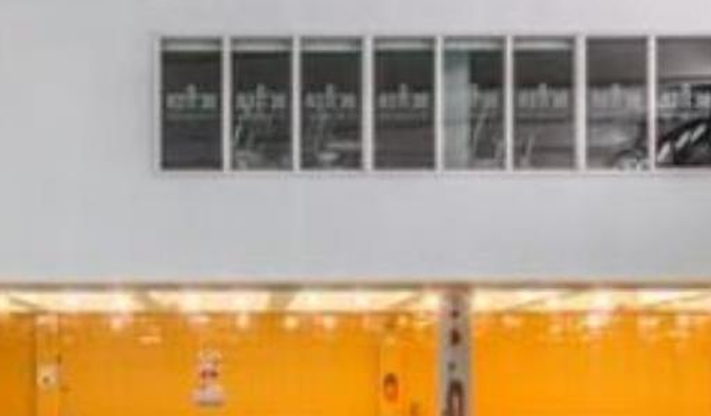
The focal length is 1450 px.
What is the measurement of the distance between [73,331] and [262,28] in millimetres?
10021

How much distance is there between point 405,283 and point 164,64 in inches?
147

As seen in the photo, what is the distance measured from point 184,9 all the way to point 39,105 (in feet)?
6.47

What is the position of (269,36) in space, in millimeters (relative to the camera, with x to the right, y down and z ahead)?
(-988, -1943, 16565)

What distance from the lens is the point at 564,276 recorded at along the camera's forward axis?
16.7 m

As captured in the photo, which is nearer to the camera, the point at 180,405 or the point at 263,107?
the point at 263,107

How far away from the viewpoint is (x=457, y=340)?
18.3 meters

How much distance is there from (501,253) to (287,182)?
257 centimetres

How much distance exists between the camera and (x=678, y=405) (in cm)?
2590

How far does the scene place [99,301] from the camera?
71.9 feet

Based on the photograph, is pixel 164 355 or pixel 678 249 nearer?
pixel 678 249

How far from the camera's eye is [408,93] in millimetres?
16693

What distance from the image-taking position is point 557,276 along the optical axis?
16716 millimetres

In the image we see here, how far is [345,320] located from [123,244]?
30.0 ft

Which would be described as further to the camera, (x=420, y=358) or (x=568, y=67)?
(x=420, y=358)

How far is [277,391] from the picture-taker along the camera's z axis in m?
24.9

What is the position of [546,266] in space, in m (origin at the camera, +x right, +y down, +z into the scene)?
(2.16, 0.67, 16.68)

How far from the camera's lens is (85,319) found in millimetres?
24776

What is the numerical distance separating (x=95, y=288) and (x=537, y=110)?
5564 millimetres

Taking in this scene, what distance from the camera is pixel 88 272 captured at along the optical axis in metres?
16.3

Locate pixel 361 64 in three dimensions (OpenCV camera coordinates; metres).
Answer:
(0.05, -1.63, 16.67)
